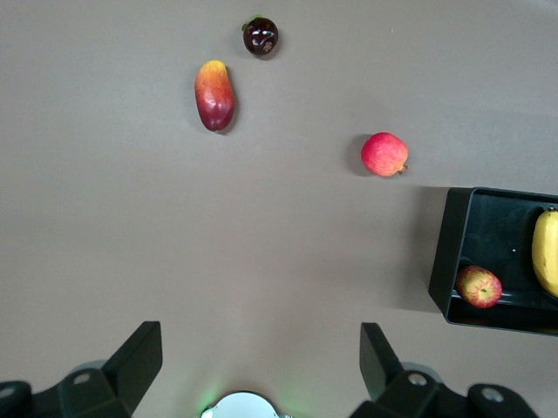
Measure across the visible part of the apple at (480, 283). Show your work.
Physical size: about 7.1 cm
Edges: (470, 304), (487, 270)
Size in the image = sqrt((487 - 470)^2 + (304 - 270)^2) = 38 px
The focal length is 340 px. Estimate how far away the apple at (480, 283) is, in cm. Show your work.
Depth = focal length * physical size / size in the image = 340 * 7.1 / 38 = 63.5 cm
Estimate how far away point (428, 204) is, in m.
0.654
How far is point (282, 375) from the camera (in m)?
0.723
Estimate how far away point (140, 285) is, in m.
0.701
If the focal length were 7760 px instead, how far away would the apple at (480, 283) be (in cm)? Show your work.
Depth = focal length * physical size / size in the image = 7760 * 7.1 / 38 = 1449.9 cm
